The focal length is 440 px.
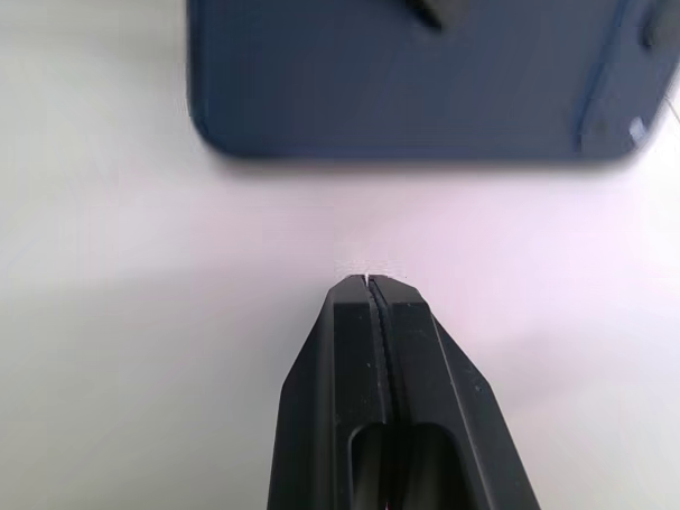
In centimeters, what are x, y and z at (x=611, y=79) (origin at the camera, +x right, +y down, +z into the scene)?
(8.1, -5.3, 13.4)

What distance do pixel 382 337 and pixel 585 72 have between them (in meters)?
0.111

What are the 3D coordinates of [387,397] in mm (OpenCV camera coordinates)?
(6, 19, 59)

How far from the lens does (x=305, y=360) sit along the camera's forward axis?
67mm

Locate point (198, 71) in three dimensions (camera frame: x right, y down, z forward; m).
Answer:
(-0.029, -0.038, 0.091)

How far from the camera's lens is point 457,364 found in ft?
0.219

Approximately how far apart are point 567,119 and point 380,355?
11.0 centimetres

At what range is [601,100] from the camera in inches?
5.39

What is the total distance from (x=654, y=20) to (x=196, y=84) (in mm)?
129

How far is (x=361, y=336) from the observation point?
0.219ft

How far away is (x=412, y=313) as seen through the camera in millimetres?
72

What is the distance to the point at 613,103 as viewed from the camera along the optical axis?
0.458 ft

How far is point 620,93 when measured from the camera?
0.138m

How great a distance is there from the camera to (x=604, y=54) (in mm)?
129

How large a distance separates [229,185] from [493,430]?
72 mm

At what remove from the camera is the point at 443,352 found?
0.066m
